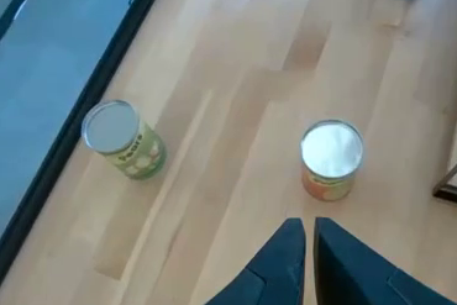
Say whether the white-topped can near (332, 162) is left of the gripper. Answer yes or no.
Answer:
no
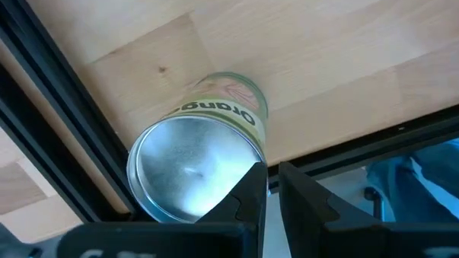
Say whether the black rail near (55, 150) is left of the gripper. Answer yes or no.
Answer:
yes
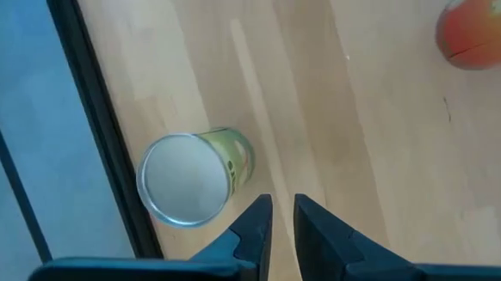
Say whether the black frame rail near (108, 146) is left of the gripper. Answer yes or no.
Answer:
yes
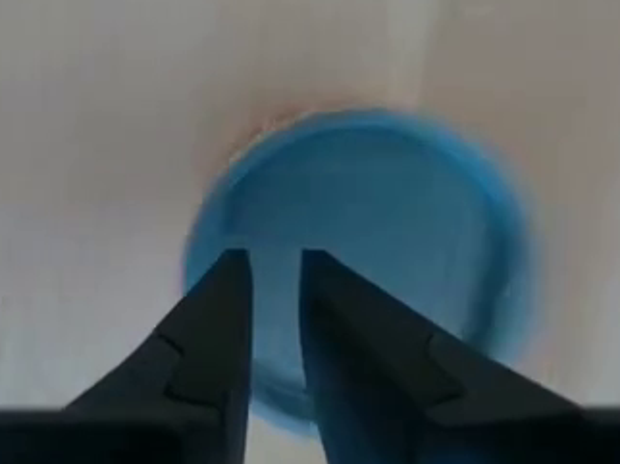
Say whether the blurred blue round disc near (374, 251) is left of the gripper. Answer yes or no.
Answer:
no
